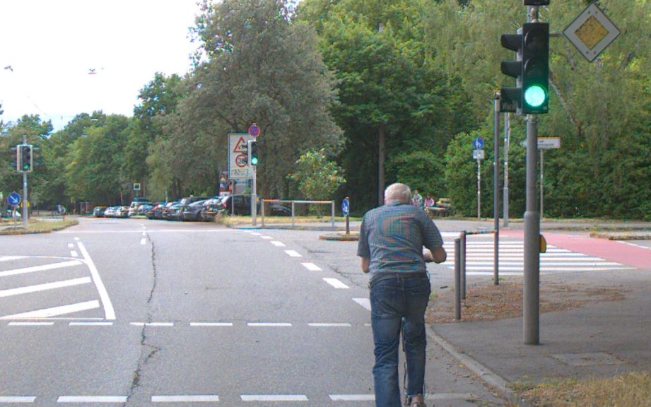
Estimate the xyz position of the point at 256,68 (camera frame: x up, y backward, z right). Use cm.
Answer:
(577, -5123, -311)

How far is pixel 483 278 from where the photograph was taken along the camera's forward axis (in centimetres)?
2053

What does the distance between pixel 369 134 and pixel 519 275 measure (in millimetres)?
46895

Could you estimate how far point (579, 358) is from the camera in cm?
1038

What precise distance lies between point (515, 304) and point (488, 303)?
1.27 feet

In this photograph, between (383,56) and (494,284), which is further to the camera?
(383,56)

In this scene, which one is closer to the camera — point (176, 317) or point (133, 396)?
point (133, 396)

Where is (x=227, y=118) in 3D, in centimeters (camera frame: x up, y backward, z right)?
(376, -5291, -452)

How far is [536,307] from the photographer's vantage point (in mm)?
15104

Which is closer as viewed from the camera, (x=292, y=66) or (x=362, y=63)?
(x=292, y=66)

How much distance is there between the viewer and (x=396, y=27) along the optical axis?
70.3 meters

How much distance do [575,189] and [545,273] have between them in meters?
21.8

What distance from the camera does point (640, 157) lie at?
41481 mm

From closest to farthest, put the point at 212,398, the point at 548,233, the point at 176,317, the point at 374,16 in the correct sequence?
the point at 212,398 → the point at 176,317 → the point at 548,233 → the point at 374,16

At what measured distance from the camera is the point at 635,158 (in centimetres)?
4161

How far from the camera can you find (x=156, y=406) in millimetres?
8338

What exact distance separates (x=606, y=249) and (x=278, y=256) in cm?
842

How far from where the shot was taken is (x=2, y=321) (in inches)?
528

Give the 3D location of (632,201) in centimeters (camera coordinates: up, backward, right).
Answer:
(10, -4203, 1127)

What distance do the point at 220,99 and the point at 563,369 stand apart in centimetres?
4312

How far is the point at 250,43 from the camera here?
50814mm

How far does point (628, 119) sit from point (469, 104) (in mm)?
22199

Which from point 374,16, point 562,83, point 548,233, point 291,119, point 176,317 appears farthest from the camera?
point 374,16
